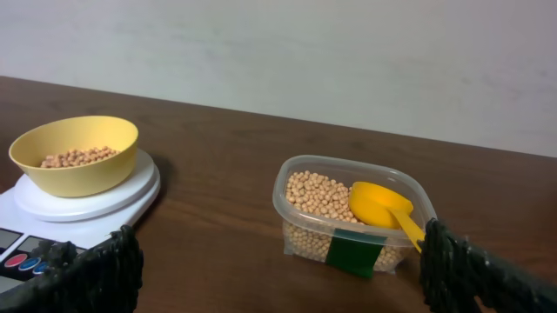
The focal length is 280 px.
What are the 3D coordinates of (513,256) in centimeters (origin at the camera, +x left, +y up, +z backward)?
(-27.7, -11.8, -32.6)

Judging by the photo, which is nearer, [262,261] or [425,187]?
[262,261]

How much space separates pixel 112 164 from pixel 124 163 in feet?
0.057

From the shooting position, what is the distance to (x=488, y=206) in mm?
413

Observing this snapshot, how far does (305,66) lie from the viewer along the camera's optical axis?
1.865ft

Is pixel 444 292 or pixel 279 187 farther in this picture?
pixel 279 187

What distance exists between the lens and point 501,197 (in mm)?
436

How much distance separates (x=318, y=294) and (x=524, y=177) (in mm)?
465

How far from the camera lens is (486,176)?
48.5 centimetres

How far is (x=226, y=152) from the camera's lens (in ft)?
1.564

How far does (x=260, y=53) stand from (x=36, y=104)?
48.4 centimetres

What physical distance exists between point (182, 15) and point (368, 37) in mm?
360

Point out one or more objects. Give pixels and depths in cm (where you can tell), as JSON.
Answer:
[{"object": "yellow scoop", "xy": [379, 204], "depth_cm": 27.4}, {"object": "clear tub", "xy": [296, 218]}]

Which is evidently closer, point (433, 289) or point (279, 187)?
point (433, 289)

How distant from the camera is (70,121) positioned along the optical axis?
1.104ft

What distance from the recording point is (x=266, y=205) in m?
0.369

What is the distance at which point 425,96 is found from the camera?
1.873 ft

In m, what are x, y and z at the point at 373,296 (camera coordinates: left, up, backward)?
(-0.094, -0.136, -0.269)
